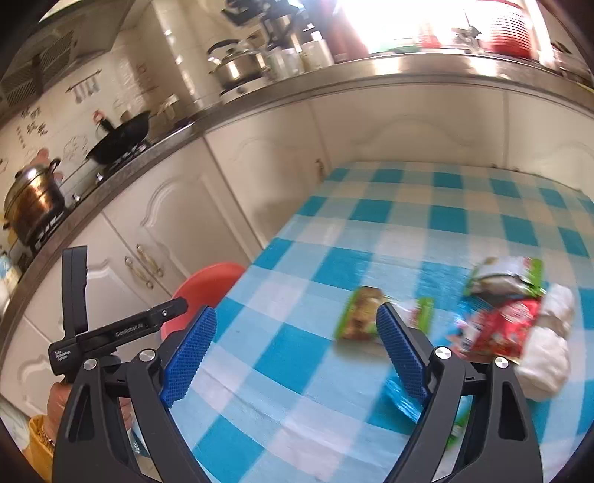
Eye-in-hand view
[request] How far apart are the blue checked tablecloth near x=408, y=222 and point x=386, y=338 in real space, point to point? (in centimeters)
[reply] 21.5 cm.
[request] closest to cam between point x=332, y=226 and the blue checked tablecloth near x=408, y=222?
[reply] The blue checked tablecloth near x=408, y=222.
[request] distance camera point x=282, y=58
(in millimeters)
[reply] 446 mm.
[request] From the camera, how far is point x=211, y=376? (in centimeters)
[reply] 19.0 cm.
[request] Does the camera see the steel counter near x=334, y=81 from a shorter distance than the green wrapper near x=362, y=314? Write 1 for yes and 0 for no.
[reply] 0
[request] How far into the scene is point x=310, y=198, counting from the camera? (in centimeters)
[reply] 39.4 cm.
